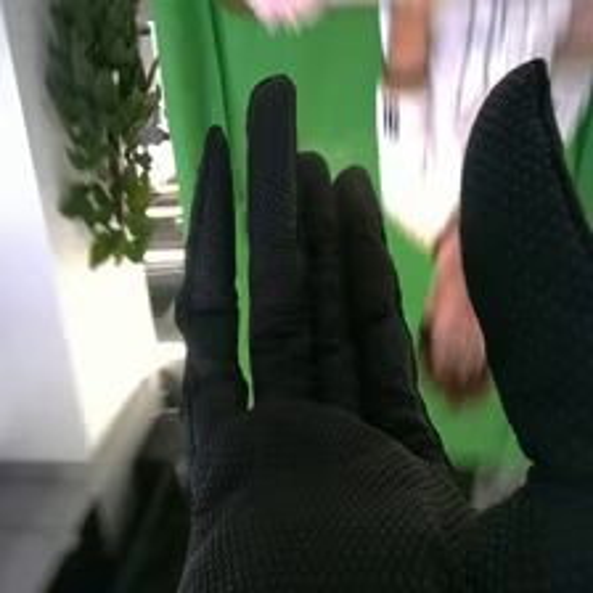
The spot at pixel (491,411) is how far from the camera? The photo places the spot at pixel (491,411) at a depth of 1.356 m.
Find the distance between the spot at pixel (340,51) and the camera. The spot at pixel (340,51) is at a depth of 1.118 m.
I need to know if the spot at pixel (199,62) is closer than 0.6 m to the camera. no
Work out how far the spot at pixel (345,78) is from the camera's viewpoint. The spot at pixel (345,78) is at a depth of 1.130 m.
